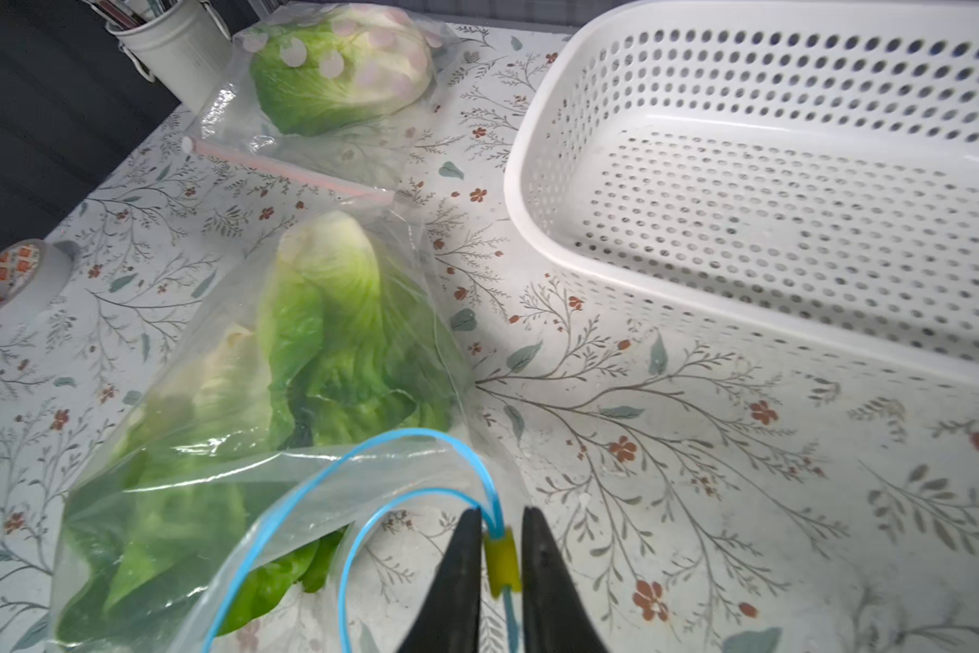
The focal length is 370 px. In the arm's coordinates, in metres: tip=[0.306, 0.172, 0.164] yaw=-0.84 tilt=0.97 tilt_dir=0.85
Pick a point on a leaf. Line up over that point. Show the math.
Leaf: pixel (520, 359)
Spot straight below the gripper: (549, 532)
Error right in the image ≈ -0.016 m
Error up in the image ≈ 0.107 m
Image right, in the arm's axes = (cos(yaw), sin(yaw)) = (cos(-0.84), sin(-0.84)) = (0.667, -0.745)
Image up, in the arm's axes = (-sin(yaw), cos(yaw)) = (0.745, 0.667)
Move = error right × image right + error up × image up = -0.016 × (0.667, -0.745) + 0.107 × (0.745, 0.667) = (0.069, 0.083) m
Target = tip + move = (0.306, 0.172) + (0.069, 0.083) = (0.375, 0.255) m
Distance to move = √(0.069² + 0.083²) = 0.108 m
Lined up before moving (within 0.02 m)? 0.108 ≥ 0.02, so no
